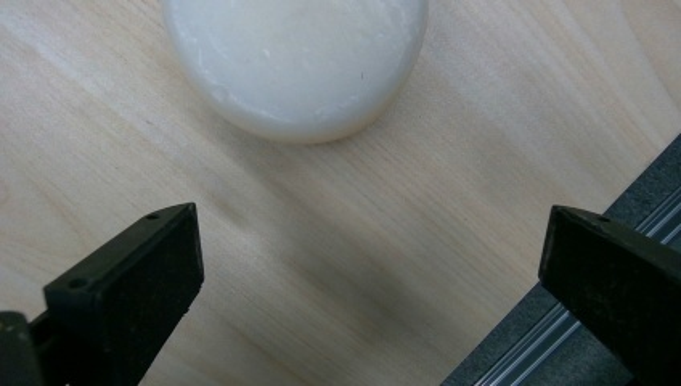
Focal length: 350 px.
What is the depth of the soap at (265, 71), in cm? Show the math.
Actual size ≈ 5.5 cm
Opposite edges: (185, 71), (410, 71)
Size in the image = 410 - 185 = 225 px
Distance from the camera = focal length * actual size / size in the image = 350 * 5.5 / 225 = 8.6 cm
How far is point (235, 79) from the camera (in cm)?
8.2
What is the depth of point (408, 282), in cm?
13.9
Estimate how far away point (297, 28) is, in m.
0.080
